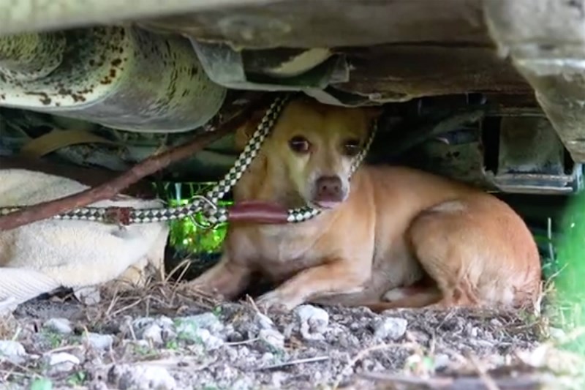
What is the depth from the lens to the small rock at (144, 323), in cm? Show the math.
Edge pixels: (132, 324), (154, 320)
Physical size across the view ≈ 2.2 cm
Size in the image = √((154 − 132)² + (324 − 320)²) = 22 px
Focal length ≈ 1910 px
Distance = focal length × physical size / size in the image = 1910 × 2.2 / 22 = 191.0 cm
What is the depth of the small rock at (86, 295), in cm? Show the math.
Edge pixels: (73, 294), (100, 294)
Physical size across the view ≈ 2.8 cm
Size in the image = 100 − 73 = 27 px
Distance = focal length × physical size / size in the image = 1910 × 2.8 / 27 = 198.1 cm
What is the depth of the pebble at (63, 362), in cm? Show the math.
Edge pixels: (48, 364), (80, 360)
Physical size across the view ≈ 2.9 cm
Size in the image = √((80 − 48)² + (364 − 360)²) = 32 px
Distance = focal length × physical size / size in the image = 1910 × 2.9 / 32 = 173.1 cm
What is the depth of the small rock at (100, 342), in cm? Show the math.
Edge pixels: (84, 338), (112, 342)
Physical size across the view ≈ 2.7 cm
Size in the image = √((112 − 84)² + (342 − 338)²) = 28 px
Distance = focal length × physical size / size in the image = 1910 × 2.7 / 28 = 184.2 cm
